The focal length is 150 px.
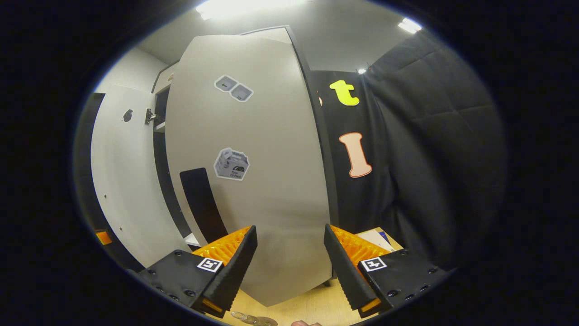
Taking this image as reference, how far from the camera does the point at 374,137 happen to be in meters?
0.90

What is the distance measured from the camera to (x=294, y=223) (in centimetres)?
28.8

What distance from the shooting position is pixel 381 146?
892 mm

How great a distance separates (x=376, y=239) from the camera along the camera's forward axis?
1.715ft

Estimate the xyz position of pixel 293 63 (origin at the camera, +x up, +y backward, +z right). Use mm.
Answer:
(273, -257, 7)

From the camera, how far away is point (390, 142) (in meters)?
0.82

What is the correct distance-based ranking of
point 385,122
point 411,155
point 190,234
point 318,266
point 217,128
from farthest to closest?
point 385,122
point 411,155
point 190,234
point 318,266
point 217,128

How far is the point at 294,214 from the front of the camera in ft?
0.94

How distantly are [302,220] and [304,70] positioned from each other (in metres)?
0.38

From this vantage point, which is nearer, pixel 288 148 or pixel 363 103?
pixel 288 148

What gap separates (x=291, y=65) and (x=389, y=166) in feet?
3.16

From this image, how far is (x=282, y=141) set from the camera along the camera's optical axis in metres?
0.27

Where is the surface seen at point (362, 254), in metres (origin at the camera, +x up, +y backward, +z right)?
(-0.074, -0.078, 0.054)

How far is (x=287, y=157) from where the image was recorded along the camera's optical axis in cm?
27.3

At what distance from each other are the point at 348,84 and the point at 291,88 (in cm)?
98.7

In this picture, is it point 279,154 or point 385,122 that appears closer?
point 279,154

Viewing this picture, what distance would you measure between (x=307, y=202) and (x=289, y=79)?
0.979 ft

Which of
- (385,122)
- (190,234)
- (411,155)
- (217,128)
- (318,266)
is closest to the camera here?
(217,128)

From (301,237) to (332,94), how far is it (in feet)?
3.41

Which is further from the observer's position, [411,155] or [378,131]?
[378,131]

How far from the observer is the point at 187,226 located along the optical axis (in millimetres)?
432

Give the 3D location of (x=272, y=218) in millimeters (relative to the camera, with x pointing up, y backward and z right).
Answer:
(-124, -281, -38)

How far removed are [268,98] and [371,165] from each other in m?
0.89
